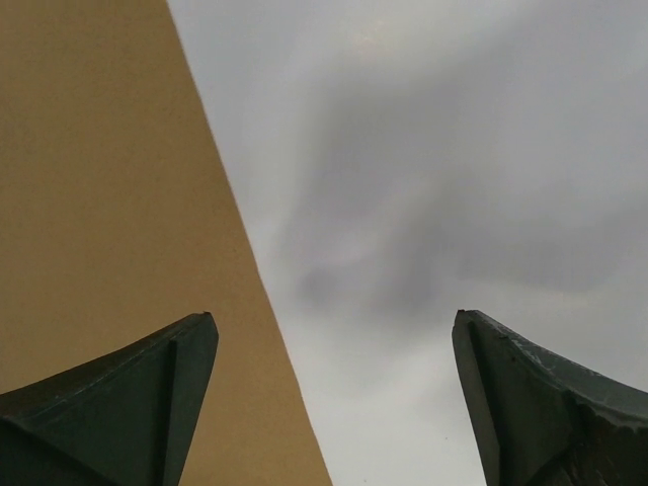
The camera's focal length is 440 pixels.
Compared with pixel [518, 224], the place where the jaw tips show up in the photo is lower.
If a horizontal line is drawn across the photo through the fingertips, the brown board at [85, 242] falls above it.
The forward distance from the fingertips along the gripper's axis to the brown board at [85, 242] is 7.2 centimetres.
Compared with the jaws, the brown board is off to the left.
